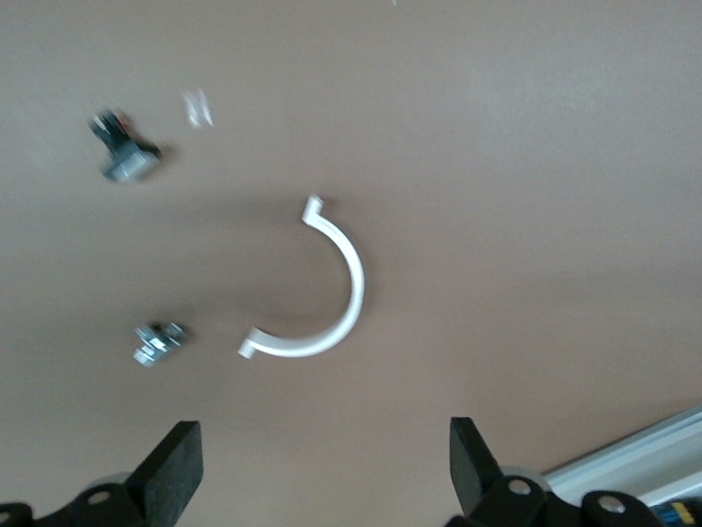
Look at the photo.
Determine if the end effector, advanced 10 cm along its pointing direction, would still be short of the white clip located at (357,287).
yes
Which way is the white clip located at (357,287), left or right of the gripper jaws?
The answer is right.
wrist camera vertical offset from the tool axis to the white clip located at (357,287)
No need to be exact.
A correction of 2 cm up.
